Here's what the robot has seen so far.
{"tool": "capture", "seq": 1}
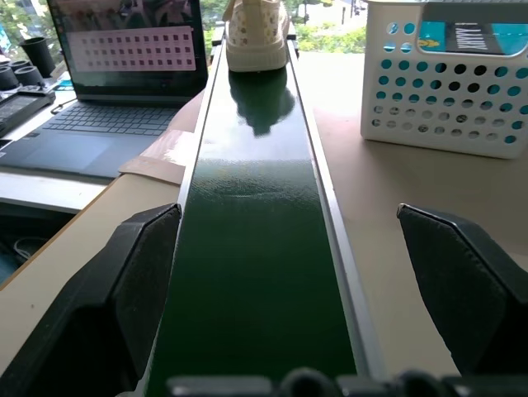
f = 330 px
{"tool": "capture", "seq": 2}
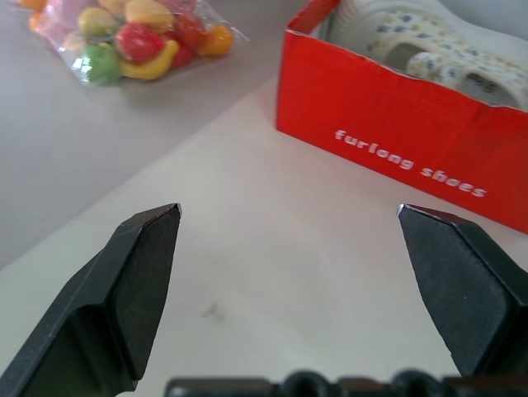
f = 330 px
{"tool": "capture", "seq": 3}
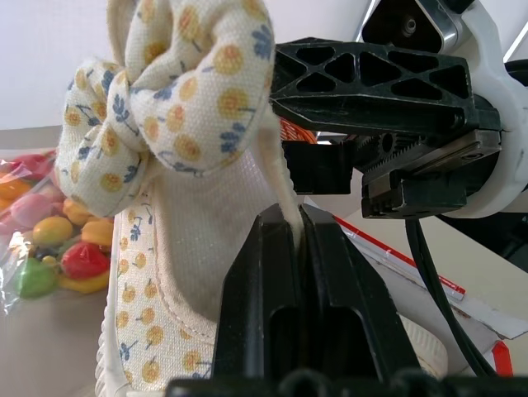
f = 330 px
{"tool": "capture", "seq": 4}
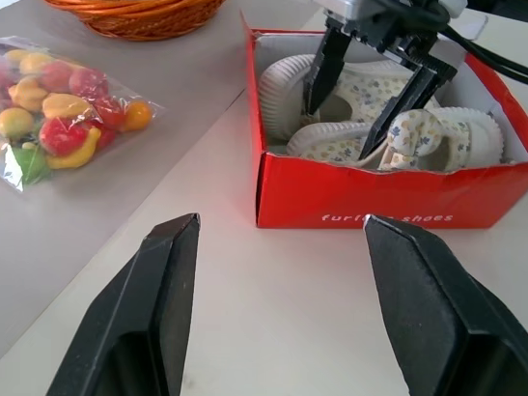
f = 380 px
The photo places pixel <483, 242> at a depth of 27.8 cm.
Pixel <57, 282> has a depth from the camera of 25.7 cm.
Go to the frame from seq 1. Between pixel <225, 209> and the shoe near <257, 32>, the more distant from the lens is the shoe near <257, 32>.
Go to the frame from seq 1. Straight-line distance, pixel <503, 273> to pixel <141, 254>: 7.4 cm.
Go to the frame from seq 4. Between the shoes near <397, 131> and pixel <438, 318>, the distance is 18.5 cm.
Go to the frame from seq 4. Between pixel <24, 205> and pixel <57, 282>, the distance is 8.2 cm.
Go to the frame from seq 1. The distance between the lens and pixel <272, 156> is 19.4 cm.
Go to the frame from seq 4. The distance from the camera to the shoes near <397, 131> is 23.3 cm.
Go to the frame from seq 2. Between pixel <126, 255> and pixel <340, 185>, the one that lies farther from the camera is pixel <340, 185>.
